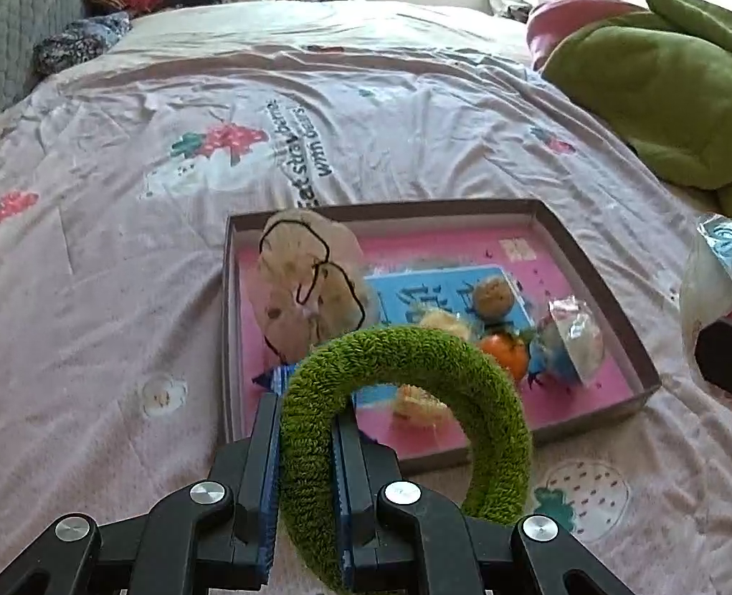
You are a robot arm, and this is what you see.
Operator: What distance separates the surface at [398, 304] from the surface at [109, 55], in centimetres?
Robot: Roughly 101.6cm.
Operator: If I'm looking through this camera, how far away is the surface at [467, 137], in centimetres?
Robot: Roughly 53.7cm.
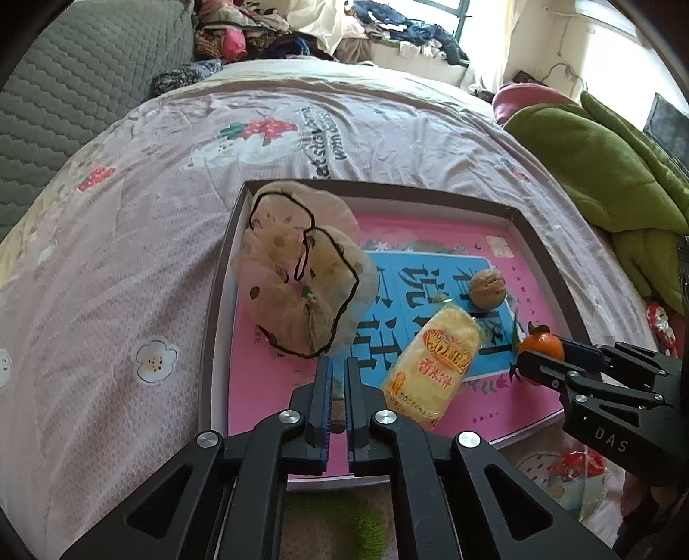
Operator: What distance separates the surface at [491, 188] from the surface at [399, 381], in centimetres?
Robot: Roughly 33.5cm.
Operator: If I'm looking through this camera, how far away is the surface at [373, 434], in centimetres?
Robot: Roughly 7.2cm.
